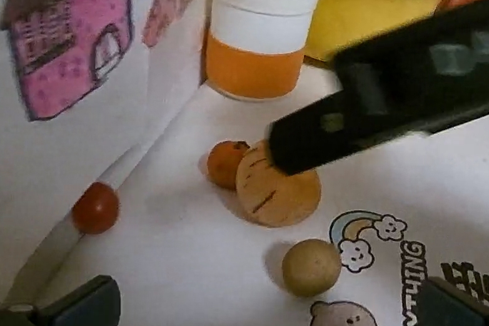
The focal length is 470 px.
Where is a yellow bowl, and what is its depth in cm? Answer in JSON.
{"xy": [356, 9], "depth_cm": 37.5}
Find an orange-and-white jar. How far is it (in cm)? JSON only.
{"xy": [265, 0], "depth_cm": 31.0}
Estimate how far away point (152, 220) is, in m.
0.237
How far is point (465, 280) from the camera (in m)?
0.232
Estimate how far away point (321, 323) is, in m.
0.200
